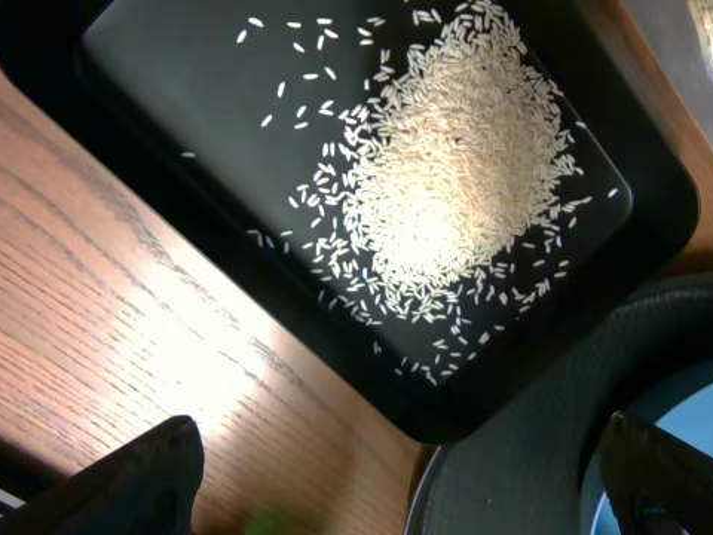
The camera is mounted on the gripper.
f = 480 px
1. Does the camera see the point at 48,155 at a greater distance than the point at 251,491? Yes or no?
no
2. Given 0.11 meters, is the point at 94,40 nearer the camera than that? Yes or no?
no
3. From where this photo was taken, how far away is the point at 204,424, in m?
0.285 meters
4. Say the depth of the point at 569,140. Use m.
0.248 meters
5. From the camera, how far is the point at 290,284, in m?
0.262 meters
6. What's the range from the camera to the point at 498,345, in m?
0.274 meters
